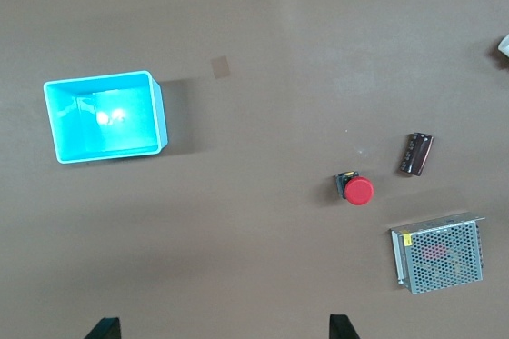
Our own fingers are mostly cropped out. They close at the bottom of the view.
Q: Does the end effector need a leftward or rightward shift to align with the red button?
A: Right
Q: up or down in the picture so the gripper points at the red button
A: Up
Q: Depth reading at the red button, in millimeters? Roughly is fine.
A: 474 mm
